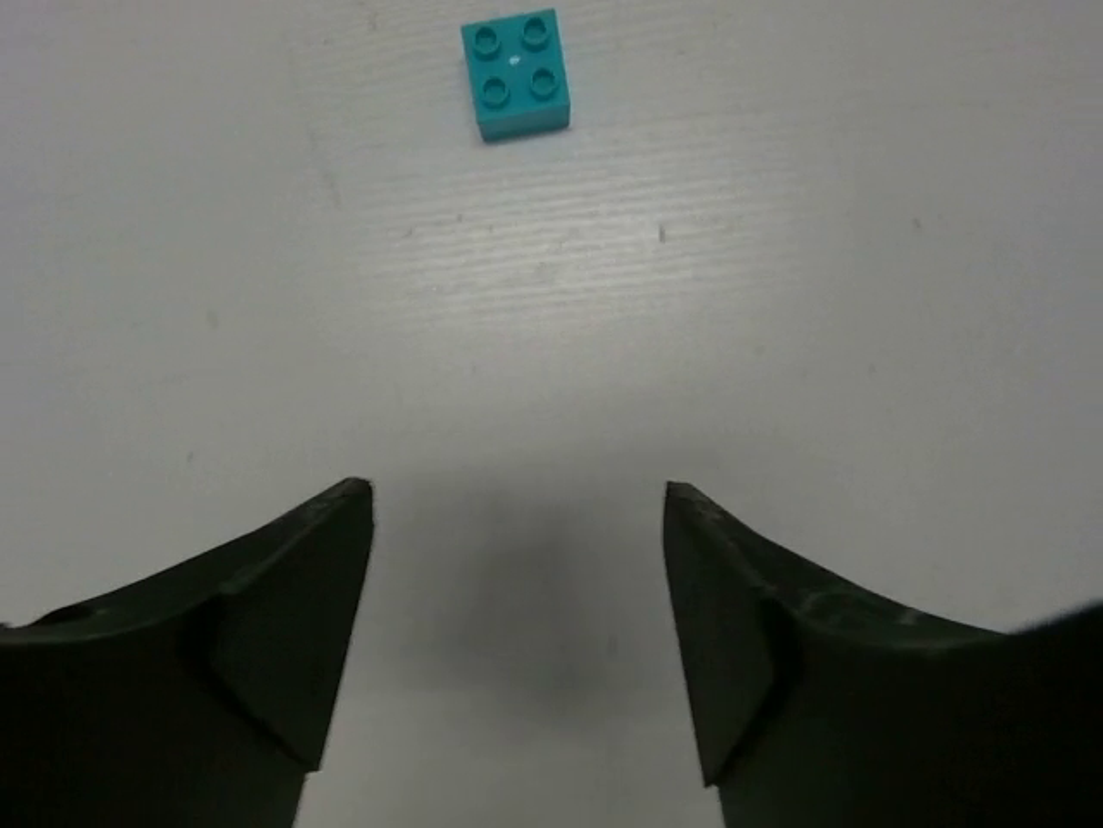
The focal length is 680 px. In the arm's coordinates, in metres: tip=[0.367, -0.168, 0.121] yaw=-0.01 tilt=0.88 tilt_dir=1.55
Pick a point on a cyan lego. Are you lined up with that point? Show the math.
Cyan lego: at (514, 52)
Going straight down, the gripper lands at: (524, 464)
Offset right in the picture ≈ -0.002 m
Offset up in the picture ≈ 0.138 m
Picture right, in the arm's axes = (cos(yaw), sin(yaw)) = (cos(-0.01), sin(-0.01)) = (1.000, -0.010)
Picture up, in the arm's axes = (-sin(yaw), cos(yaw)) = (0.010, 1.000)
Move = offset right · picture right + offset up · picture up = -0.002 · (1.000, -0.010) + 0.138 · (0.010, 1.000) = (-0.001, 0.138) m
Goal = tip + move = (0.367, -0.168) + (-0.001, 0.138) = (0.366, -0.030) m
Length of the move = √((-0.001)² + 0.138²) = 0.138 m
Lined up (within 0.02 m)? 0.138 ≥ 0.02, so no
